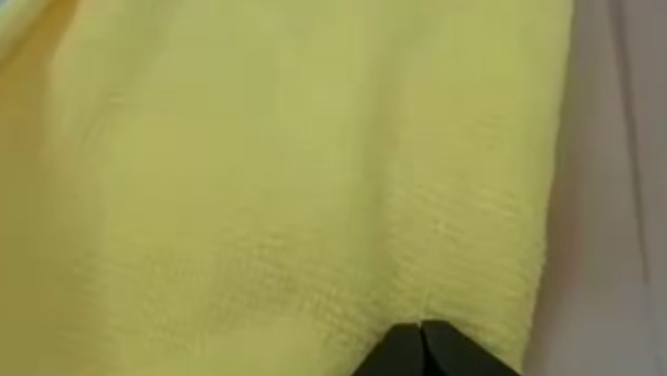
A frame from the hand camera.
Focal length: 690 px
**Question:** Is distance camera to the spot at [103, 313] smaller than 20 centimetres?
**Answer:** yes

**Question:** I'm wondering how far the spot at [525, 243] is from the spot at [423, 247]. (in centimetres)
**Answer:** ~1.6 centimetres

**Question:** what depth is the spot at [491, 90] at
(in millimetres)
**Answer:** ~121 millimetres

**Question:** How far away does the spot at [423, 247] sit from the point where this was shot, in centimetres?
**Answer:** ~10.9 centimetres

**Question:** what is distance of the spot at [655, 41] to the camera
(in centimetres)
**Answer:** ~12.9 centimetres

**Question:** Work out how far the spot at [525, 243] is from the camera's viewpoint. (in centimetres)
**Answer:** ~10.6 centimetres

